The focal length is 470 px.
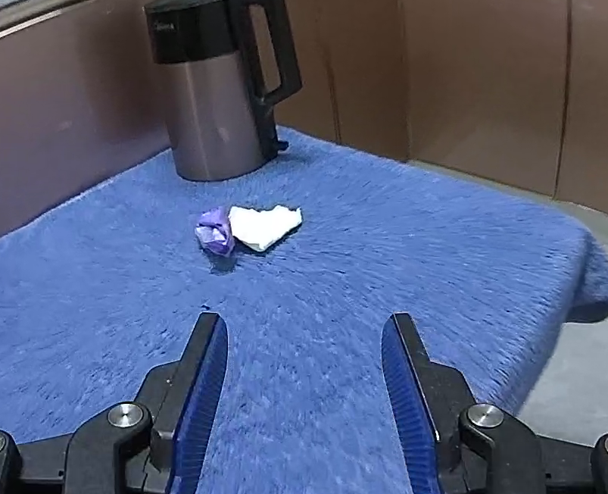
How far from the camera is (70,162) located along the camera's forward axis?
61.3cm

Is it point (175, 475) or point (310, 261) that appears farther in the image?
point (310, 261)

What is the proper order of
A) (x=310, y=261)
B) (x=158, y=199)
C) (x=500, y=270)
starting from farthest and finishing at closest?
(x=158, y=199)
(x=310, y=261)
(x=500, y=270)

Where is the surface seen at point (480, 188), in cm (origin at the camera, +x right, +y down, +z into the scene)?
(19.7, -6.3, 49.2)

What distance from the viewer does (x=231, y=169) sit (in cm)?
59.6

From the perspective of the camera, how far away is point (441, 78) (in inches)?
43.37

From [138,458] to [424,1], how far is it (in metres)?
1.175

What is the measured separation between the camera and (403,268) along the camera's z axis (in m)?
0.408

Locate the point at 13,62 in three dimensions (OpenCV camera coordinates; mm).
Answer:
(-387, -235, 496)

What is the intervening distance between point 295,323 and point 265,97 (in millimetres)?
315

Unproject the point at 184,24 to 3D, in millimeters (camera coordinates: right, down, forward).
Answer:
(-141, -257, 489)

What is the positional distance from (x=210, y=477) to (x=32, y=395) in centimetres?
18.6

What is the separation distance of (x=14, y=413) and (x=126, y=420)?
34.1cm

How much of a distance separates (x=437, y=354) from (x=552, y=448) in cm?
26.0

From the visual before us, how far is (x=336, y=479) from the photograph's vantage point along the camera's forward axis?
0.260 metres

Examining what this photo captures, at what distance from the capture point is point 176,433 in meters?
0.077

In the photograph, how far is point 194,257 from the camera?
0.469m

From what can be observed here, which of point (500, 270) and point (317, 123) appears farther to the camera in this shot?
point (317, 123)

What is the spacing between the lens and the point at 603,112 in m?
0.850

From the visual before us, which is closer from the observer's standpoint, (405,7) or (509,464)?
(509,464)

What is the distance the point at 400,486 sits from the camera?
248 millimetres

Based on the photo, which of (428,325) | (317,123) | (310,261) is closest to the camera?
(428,325)
